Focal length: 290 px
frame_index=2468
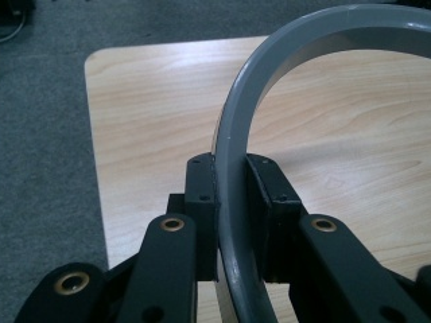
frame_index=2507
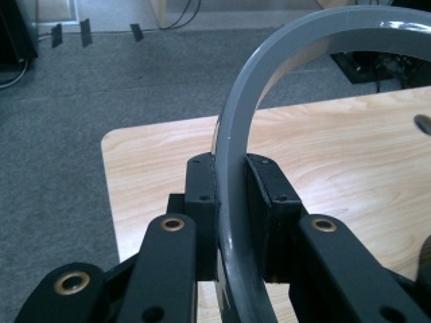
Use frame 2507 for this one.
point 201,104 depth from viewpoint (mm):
1347
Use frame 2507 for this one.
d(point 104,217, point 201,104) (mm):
660
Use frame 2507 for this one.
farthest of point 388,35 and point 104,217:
point 104,217
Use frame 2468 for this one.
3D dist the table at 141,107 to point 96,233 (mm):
680
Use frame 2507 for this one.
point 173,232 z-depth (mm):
68
